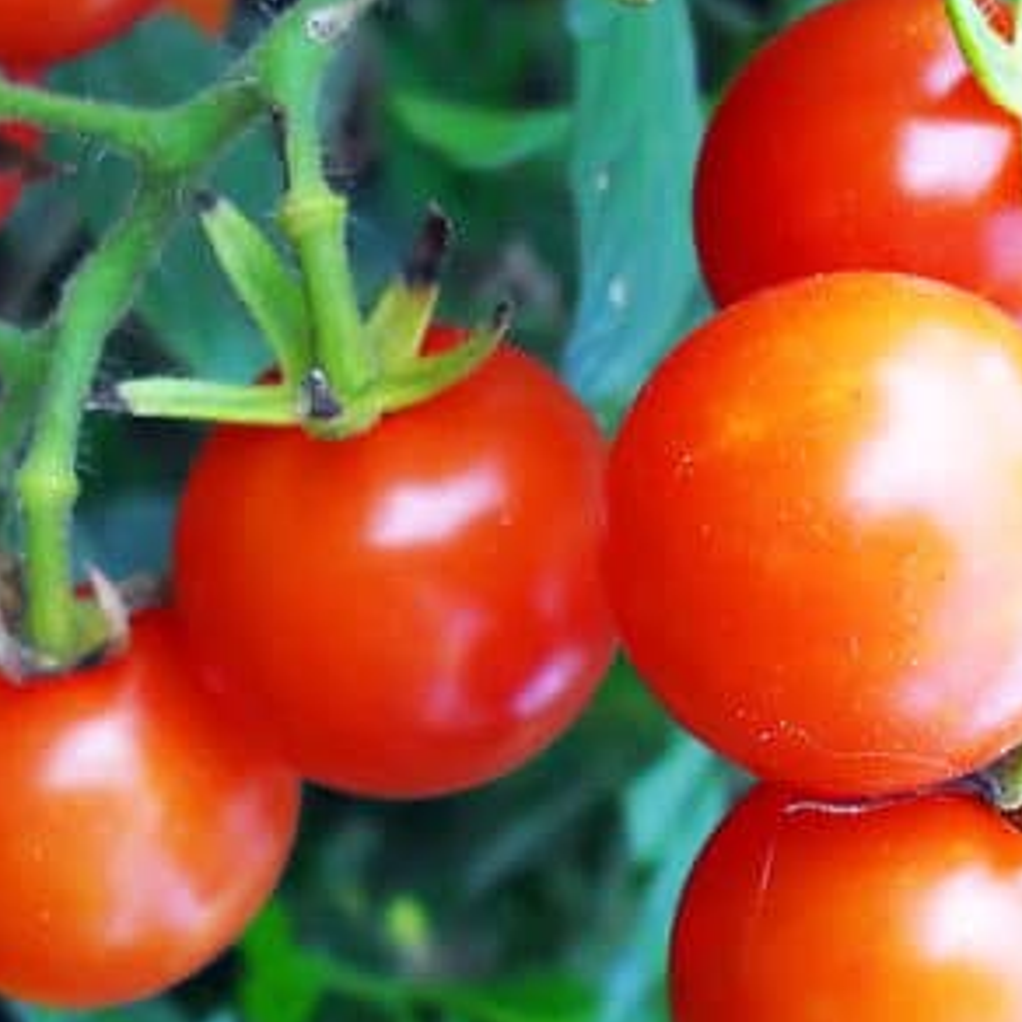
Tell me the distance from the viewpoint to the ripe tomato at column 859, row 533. 21 centimeters
